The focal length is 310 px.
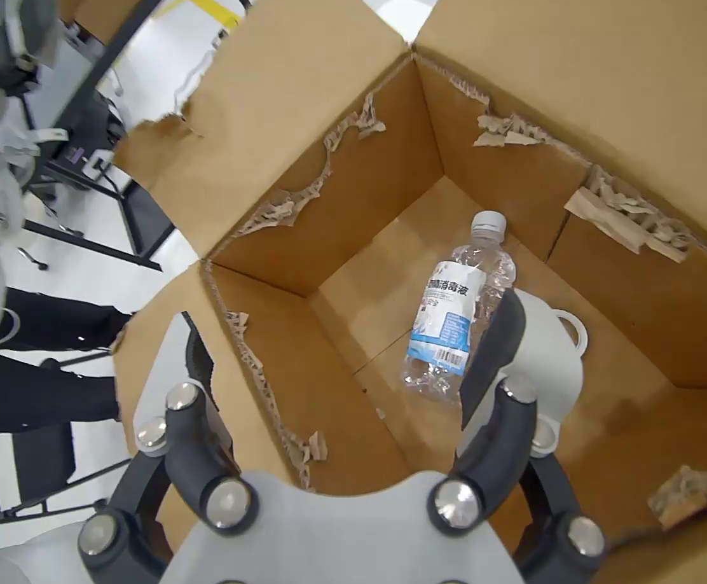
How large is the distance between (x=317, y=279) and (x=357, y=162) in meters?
0.16

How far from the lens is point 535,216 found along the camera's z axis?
0.24m

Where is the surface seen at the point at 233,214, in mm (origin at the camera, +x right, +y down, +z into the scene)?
(-101, -61, 251)

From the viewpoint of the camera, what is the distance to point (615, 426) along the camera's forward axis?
0.25 meters

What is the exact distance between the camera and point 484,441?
6.6cm

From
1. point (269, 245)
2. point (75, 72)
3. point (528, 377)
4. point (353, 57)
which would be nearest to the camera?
point (528, 377)

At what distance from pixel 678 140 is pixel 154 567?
0.768 ft

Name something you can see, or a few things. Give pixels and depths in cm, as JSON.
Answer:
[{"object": "box walls", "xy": [315, 205], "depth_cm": 28.3}, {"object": "bottle", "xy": [444, 313], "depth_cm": 28.9}]

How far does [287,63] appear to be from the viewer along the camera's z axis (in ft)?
0.76

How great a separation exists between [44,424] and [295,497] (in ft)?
3.54

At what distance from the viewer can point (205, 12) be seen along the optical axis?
182.7cm

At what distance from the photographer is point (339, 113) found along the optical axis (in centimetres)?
22.2

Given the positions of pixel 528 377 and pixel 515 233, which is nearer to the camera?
pixel 528 377

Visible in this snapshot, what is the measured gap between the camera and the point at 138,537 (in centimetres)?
6.4

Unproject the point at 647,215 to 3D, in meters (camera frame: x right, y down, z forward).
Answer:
(0.145, -0.037, 0.141)

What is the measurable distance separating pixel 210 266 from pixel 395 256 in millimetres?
195

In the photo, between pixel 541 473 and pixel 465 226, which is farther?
pixel 465 226

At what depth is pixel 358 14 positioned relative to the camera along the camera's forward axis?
21.7cm
